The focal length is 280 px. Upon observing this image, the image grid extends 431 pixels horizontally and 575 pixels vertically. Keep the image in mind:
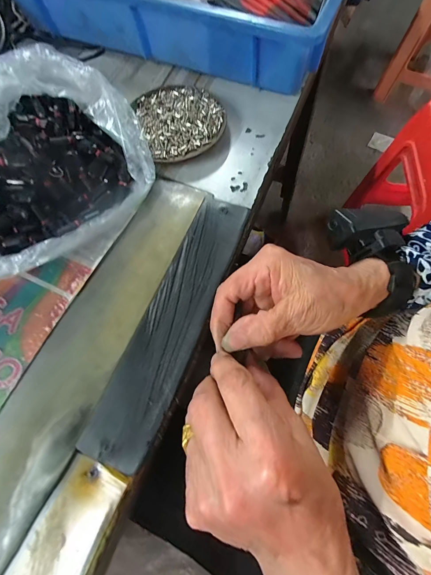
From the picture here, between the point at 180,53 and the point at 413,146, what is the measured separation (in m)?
0.48

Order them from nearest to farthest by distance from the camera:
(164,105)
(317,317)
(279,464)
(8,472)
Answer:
(279,464), (317,317), (8,472), (164,105)

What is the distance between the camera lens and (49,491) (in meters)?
0.21

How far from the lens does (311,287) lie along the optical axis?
7.27 inches

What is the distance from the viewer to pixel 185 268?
24.7 centimetres

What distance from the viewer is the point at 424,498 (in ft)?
0.54

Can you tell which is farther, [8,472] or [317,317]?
[8,472]

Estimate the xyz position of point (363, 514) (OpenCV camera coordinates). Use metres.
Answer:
(0.104, 0.156, 0.202)

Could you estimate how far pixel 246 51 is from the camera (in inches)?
11.00

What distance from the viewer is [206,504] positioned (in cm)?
14.3

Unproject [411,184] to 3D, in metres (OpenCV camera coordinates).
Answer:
(0.404, -0.213, 0.527)

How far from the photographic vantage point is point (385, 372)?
0.22 m

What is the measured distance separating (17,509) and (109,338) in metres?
0.12

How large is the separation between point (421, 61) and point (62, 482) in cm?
220.6

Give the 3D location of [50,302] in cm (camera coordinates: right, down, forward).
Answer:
(-14.3, 1.0, 25.9)

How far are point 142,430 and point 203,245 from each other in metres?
0.15

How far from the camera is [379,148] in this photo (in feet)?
3.53

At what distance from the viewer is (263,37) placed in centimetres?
25.5

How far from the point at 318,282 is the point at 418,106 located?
1.67 m

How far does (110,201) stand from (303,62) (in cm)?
25.1

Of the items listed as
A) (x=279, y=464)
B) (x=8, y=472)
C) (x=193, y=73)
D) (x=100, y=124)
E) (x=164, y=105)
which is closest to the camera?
(x=279, y=464)

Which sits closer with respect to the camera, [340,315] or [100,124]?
[340,315]

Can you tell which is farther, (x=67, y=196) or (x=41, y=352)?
(x=67, y=196)
